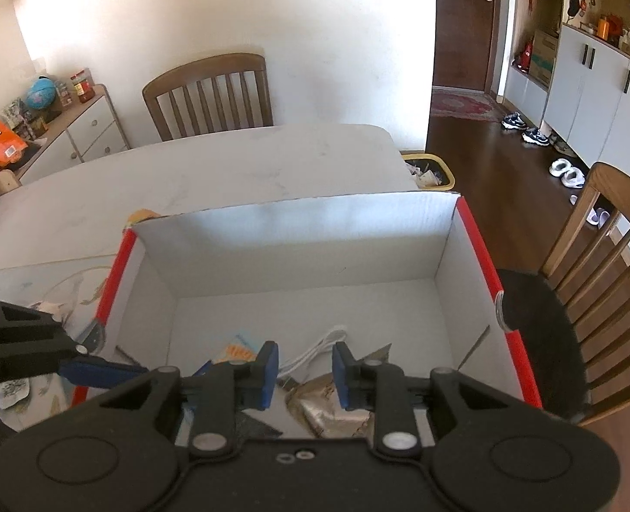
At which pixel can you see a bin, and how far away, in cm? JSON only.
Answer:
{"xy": [430, 170], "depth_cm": 125.6}

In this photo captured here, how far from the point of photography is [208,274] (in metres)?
0.30

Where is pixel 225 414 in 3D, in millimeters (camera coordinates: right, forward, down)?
(-20, 64, 35)

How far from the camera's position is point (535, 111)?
185.4 cm

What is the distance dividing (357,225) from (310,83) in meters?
1.03

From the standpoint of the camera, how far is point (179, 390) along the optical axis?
0.264 feet

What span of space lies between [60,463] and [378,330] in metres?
0.27

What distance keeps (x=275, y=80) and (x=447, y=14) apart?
2.02m

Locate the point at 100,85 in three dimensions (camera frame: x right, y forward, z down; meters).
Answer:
(-0.879, 0.982, -0.730)

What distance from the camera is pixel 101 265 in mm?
373

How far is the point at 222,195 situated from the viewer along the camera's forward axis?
436mm

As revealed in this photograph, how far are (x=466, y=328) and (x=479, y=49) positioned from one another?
9.812 ft

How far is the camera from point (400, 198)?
241 millimetres

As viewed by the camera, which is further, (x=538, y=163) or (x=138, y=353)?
(x=538, y=163)

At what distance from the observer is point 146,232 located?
0.821ft

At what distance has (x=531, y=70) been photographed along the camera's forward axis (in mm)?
1757

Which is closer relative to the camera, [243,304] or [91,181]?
[243,304]

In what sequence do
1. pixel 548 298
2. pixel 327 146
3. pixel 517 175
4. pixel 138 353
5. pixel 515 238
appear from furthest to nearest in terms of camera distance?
pixel 517 175 > pixel 515 238 > pixel 548 298 > pixel 327 146 > pixel 138 353

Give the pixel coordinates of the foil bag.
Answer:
(335, 410)

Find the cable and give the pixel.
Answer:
[313, 354]
